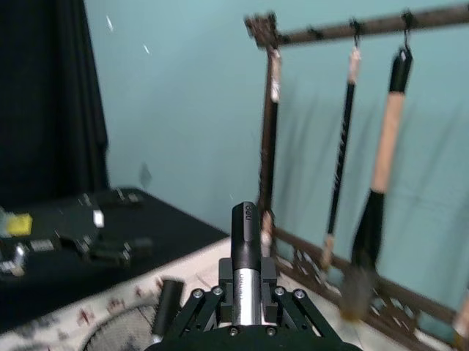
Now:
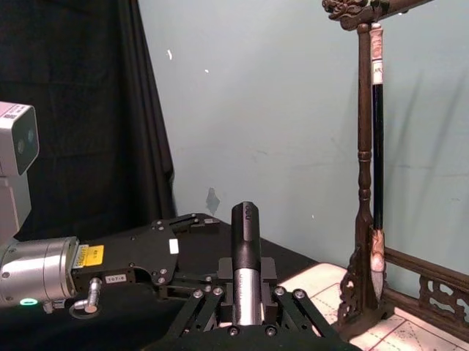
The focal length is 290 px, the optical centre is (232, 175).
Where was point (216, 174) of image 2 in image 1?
[150, 151]
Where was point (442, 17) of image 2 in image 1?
[334, 48]
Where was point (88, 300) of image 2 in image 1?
[15, 265]
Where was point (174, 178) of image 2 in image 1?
[109, 150]
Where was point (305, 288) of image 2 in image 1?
[217, 257]
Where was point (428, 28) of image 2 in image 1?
[325, 55]
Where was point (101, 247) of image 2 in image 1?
[29, 218]
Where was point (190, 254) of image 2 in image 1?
[119, 225]
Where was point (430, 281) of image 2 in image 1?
[298, 251]
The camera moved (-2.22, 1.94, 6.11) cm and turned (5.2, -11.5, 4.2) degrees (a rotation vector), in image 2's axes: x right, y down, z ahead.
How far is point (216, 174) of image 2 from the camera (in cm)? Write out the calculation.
Match in image 1: (150, 151)
Lens distortion: small
Corrected for the turn = (150, 151) rotated by (-5.2, 11.5, -4.2) degrees = (210, 182)
Shift in y = 182 - 174 = 8 px, too small to triangulate
Depth by eye: about 73.4 cm
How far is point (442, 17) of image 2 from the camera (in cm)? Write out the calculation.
Match in image 1: (334, 48)
Lens distortion: small
Corrected for the turn = (334, 48) rotated by (-5.2, 11.5, -4.2) degrees = (390, 59)
Shift in x = 390 - 442 = -52 px
Pixels from centre = 390 - 232 = 158 px
Depth = (focal length * move right - pixels from centre * move ahead) / shift = (290 * (-2.22) - 158 * 6.11) / (-52) = (-643.8 - 965.38) / (-52) = -1609.18 / (-52) = 30.9 cm
